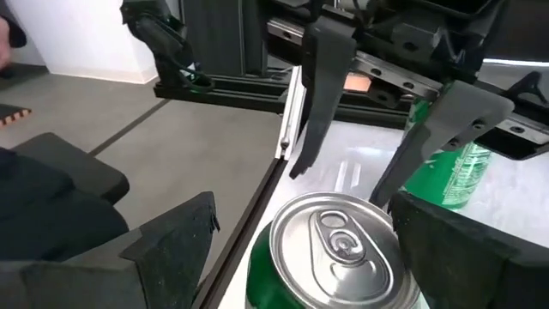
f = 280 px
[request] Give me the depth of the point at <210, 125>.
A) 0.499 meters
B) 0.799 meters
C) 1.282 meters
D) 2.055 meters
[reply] D
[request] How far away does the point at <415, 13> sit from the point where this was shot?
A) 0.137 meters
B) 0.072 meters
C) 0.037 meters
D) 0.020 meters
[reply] A
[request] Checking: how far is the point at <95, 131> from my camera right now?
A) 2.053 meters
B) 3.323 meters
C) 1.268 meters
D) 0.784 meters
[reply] A
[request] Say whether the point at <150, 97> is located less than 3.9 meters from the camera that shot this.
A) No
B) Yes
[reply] B
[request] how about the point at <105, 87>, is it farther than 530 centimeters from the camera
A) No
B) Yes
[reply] A
